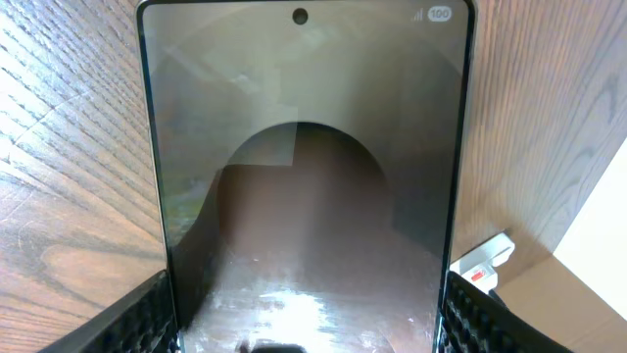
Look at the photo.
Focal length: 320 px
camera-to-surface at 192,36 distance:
7.1 cm
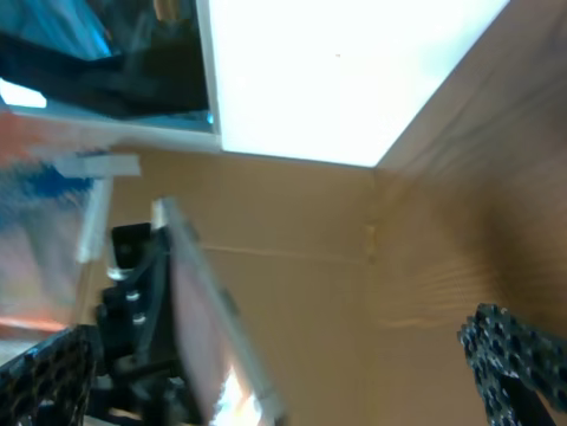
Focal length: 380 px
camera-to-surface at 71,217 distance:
75.0 cm
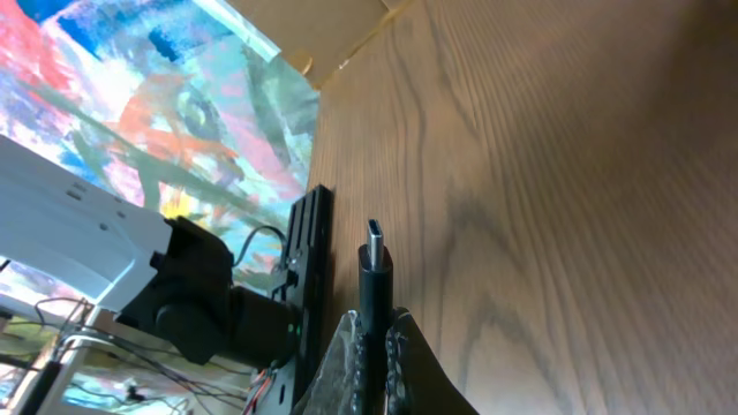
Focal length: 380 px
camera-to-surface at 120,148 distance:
92.0 cm
